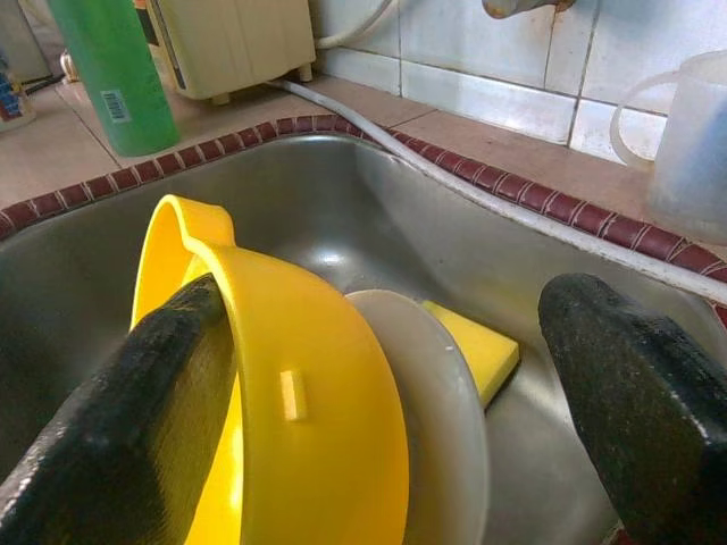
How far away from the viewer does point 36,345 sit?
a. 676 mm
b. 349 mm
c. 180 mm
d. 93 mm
b
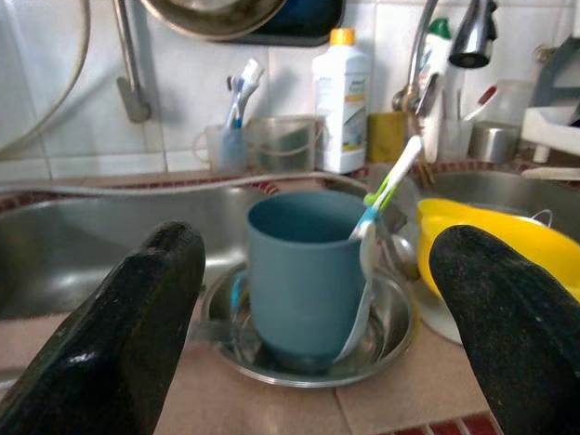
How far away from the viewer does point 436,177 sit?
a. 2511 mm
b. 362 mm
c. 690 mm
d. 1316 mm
c
